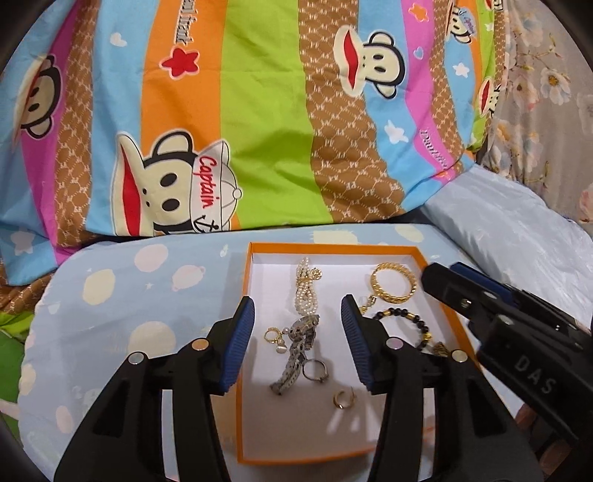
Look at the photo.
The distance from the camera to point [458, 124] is 49.3 centimetres.
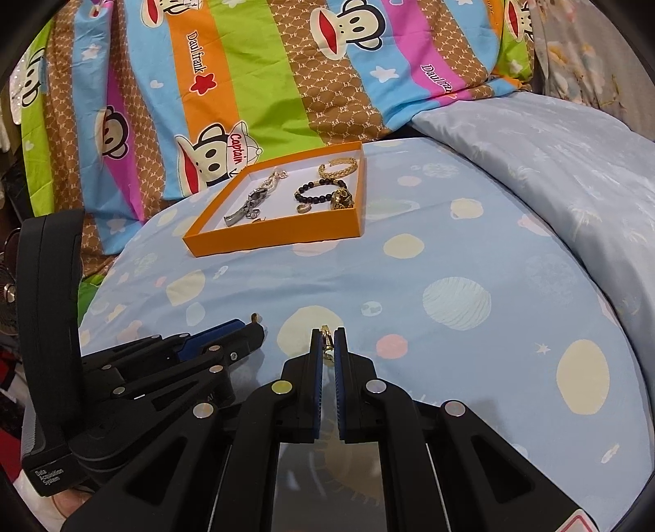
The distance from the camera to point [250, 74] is 43.9 centimetres.
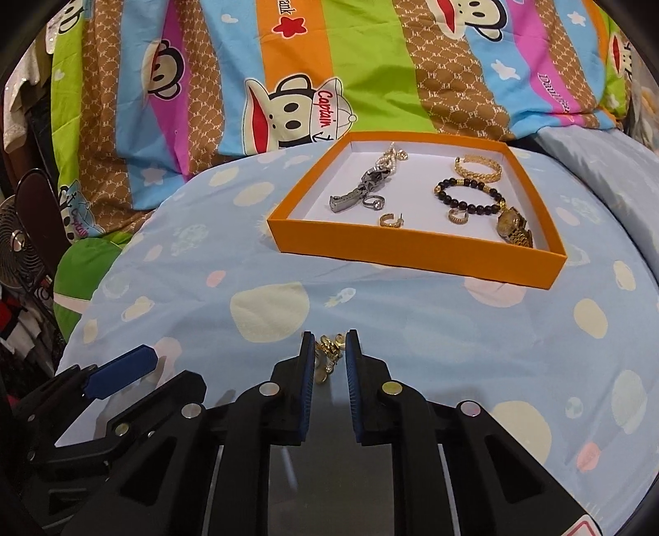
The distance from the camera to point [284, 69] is 35.1 centimetres.
